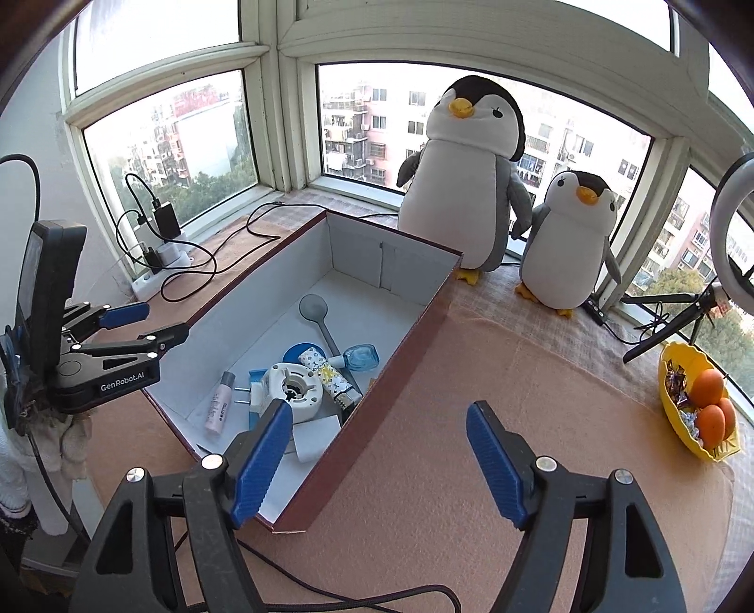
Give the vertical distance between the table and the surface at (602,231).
approx. 0.153 meters
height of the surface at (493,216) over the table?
approx. 0.106 meters
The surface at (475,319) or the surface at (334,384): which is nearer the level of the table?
the surface at (475,319)
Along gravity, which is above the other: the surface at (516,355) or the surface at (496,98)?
the surface at (496,98)
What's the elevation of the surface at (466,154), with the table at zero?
approx. 0.183 meters
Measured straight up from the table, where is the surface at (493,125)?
approx. 0.233 meters
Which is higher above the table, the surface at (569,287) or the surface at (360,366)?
the surface at (569,287)
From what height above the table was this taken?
approx. 0.286 meters
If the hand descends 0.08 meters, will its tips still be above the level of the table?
yes
